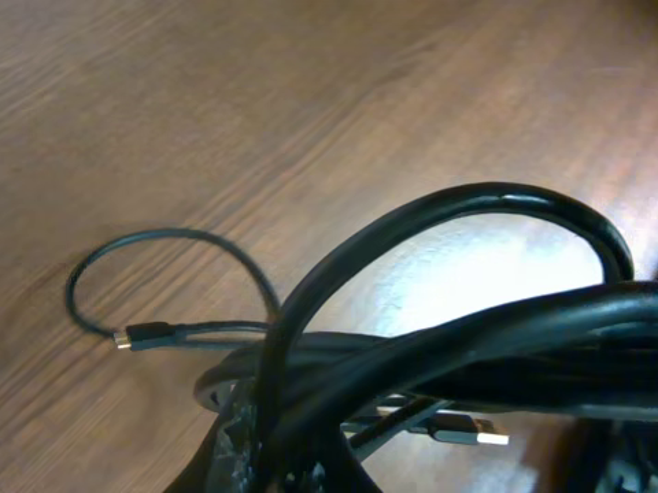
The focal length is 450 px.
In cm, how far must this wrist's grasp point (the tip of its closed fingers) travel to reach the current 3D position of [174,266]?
23.7

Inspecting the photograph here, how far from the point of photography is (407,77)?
0.433 m

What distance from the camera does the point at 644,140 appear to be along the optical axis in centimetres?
52.3

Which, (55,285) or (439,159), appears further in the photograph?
(439,159)

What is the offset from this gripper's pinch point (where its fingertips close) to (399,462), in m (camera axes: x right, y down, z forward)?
(0.061, 0.122, 0.232)

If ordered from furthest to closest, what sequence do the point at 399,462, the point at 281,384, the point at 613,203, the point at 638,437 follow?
1. the point at 613,203
2. the point at 638,437
3. the point at 399,462
4. the point at 281,384

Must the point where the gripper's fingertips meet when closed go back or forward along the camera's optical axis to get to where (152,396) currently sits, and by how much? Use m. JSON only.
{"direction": "forward", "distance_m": 0.186}

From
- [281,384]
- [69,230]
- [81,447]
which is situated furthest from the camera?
[69,230]

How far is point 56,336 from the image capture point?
0.887 feet

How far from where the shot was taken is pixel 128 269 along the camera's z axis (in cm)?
29.7

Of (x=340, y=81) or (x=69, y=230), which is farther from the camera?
(x=340, y=81)

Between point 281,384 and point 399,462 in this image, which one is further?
point 399,462

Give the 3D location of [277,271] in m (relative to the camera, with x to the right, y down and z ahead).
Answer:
(-0.039, 0.019, 0.334)

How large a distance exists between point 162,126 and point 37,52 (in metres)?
0.109

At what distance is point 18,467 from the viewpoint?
0.244 m

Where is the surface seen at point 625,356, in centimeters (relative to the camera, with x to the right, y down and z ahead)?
(5.3, 2.0, 8.4)

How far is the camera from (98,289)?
0.941 ft

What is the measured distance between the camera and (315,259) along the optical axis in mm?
348

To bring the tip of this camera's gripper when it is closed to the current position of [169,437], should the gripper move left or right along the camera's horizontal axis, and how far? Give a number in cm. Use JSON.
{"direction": "left", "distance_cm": 9.3}

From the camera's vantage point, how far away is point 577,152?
48.2 centimetres

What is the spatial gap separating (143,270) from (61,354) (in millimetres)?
74

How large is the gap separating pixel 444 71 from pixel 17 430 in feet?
1.514

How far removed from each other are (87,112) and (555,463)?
0.456m

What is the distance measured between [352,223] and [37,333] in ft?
0.789

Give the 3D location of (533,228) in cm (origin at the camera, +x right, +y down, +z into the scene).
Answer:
(18.9, -1.7, 43.3)

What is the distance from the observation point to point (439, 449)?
0.340 m

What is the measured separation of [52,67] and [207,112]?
0.395ft
